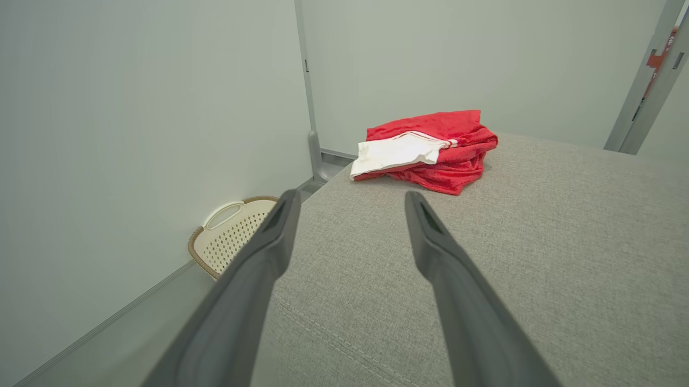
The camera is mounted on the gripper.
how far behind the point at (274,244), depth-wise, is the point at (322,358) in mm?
It's 137 mm farther away.
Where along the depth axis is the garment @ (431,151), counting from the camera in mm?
322 mm from the camera.
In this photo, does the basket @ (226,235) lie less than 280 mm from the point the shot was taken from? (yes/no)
No
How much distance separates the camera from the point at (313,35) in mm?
The camera is 913 mm from the point at (313,35).
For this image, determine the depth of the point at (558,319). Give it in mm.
Somewhere near 195 mm.
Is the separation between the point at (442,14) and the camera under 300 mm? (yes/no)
No
